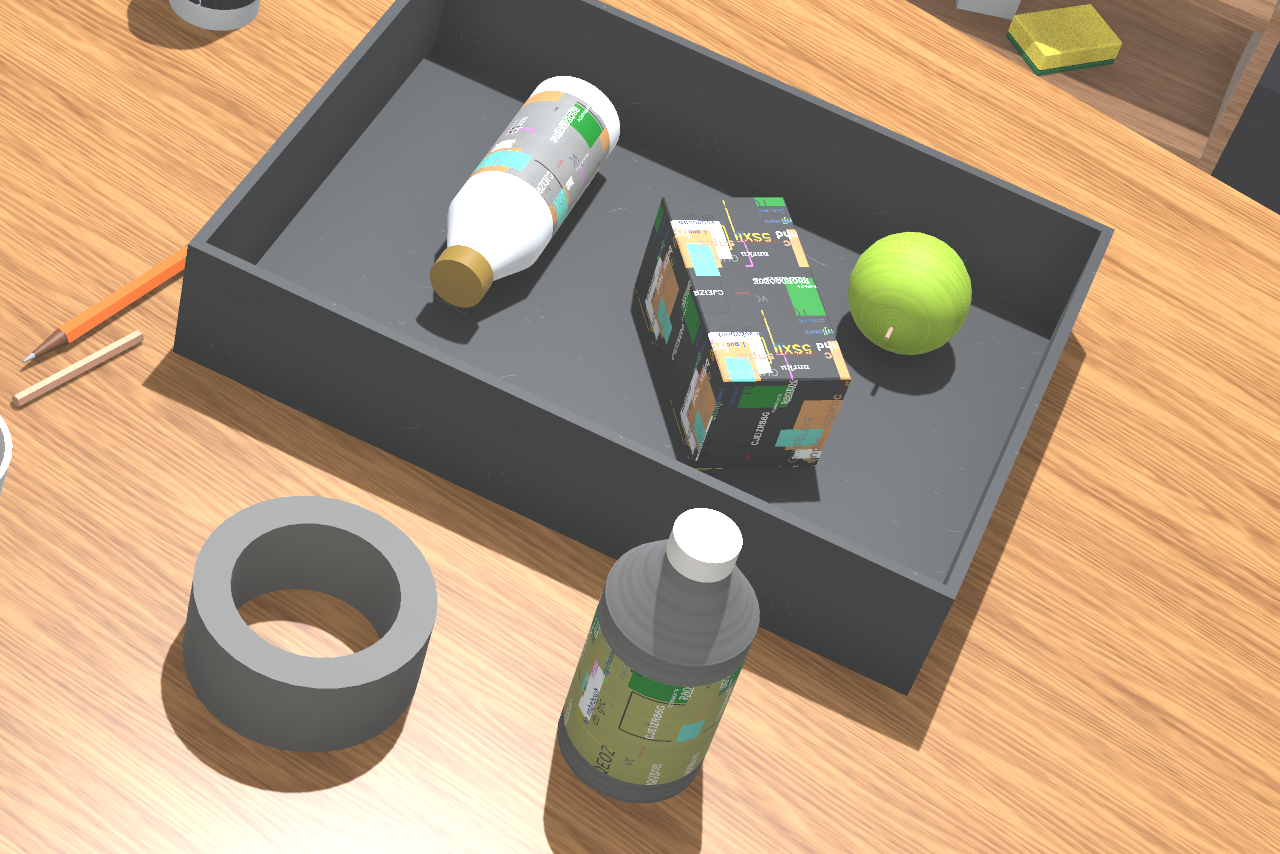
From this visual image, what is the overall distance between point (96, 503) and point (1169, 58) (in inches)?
61.11

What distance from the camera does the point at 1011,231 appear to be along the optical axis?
1.453 meters

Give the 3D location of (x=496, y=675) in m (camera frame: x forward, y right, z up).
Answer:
(1.232, -0.067, -0.115)

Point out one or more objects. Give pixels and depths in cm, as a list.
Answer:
- pencil (112,304): 132.2 cm
- bottle (660,662): 112.8 cm

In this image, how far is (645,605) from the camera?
1.127 m

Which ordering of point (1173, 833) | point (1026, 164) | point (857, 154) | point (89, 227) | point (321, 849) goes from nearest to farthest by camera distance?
point (321, 849) → point (1173, 833) → point (89, 227) → point (857, 154) → point (1026, 164)

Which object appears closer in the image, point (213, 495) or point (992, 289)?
point (213, 495)

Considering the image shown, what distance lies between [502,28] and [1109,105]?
110.4cm

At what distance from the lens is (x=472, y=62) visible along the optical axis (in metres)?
1.520

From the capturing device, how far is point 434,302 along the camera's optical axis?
1383mm

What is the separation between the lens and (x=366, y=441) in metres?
1.311

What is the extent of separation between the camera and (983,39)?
2497mm

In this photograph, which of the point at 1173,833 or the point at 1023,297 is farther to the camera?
the point at 1023,297

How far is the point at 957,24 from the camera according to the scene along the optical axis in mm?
2504

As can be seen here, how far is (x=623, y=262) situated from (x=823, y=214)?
5.13 inches

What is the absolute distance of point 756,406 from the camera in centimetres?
131.6

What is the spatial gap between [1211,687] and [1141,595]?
0.202 feet

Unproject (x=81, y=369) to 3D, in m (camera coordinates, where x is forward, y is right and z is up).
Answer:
(1.296, -0.272, 0.028)
